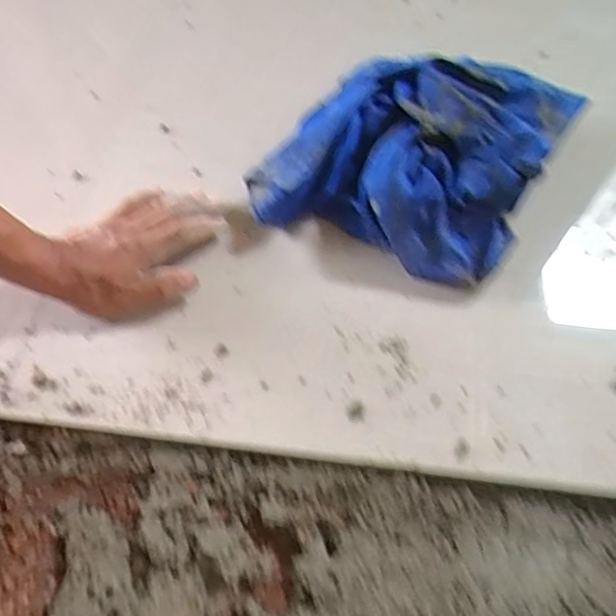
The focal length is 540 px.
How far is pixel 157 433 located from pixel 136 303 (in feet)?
0.345

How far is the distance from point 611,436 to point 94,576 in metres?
0.372

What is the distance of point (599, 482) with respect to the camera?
0.379 metres

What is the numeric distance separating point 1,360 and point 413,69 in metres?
0.416

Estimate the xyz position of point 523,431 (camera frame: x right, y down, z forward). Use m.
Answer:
(0.159, 0.091, 0.396)

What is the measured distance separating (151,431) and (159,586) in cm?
10.3

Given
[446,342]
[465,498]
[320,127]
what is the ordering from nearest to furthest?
[465,498], [446,342], [320,127]

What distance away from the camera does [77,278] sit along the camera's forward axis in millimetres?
419

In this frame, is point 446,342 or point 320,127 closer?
point 446,342

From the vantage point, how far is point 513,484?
0.379m

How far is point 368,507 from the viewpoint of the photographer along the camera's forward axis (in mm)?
384

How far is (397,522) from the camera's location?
14.90 inches

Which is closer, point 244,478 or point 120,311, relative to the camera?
point 244,478

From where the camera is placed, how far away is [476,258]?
44.4 cm

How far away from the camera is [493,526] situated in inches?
14.84

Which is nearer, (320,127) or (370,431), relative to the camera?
(370,431)

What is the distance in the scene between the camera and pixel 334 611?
35.6cm

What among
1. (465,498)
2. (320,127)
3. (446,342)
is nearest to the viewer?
(465,498)

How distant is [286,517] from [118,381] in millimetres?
162

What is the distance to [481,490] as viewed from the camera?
0.390 m

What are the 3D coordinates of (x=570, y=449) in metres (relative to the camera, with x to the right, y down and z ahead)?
(0.189, 0.102, 0.388)

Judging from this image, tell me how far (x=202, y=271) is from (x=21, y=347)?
156 millimetres

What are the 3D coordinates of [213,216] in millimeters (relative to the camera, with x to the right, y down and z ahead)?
(-83, -80, 470)
